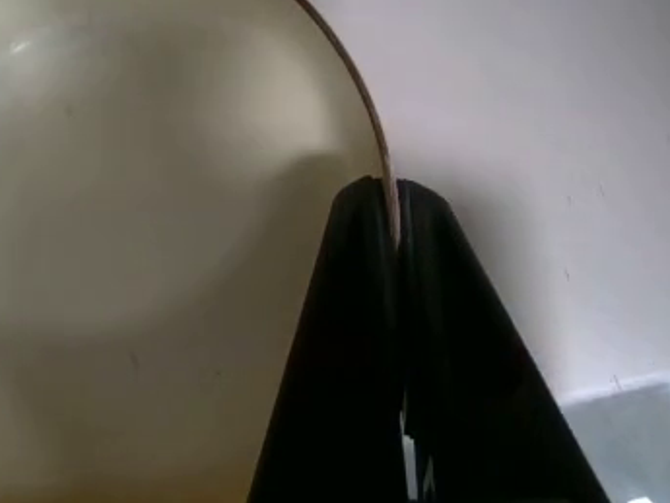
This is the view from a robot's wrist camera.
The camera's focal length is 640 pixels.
> Estimate the camera's range to the spot at 2,96.
[1] 0.079 meters
[2] 0.165 meters
2
> So how far away from us is the spot at 129,422 in this picture?
[1] 0.229 meters
[2] 0.108 meters
[3] 0.158 meters
3
> Guess how far the spot at 61,307 is from the lens.
[1] 0.164 meters
[2] 0.076 meters
1
> Would you say the spot at 247,393 sits under 0.08 meters away from the camera?
[1] No
[2] Yes
1
> In this picture, how far from the camera is the spot at 210,402?
[1] 0.085 meters
[2] 0.155 meters
2
> Camera-to-spot at 113,121 range?
[1] 0.094 meters
[2] 0.055 meters
[3] 0.032 meters
[4] 0.162 meters
4
> how far the spot at 129,422 from the spot at 247,393
[1] 0.031 meters
[2] 0.013 meters
[3] 0.020 meters
1
